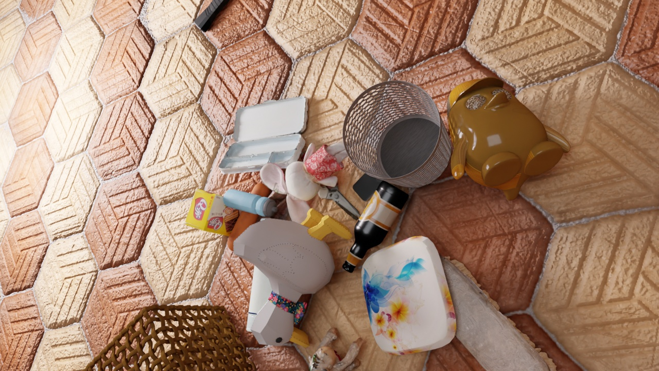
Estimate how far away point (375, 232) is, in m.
0.858
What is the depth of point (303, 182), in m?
0.906
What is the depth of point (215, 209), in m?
1.018
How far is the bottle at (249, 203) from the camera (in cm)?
99.3
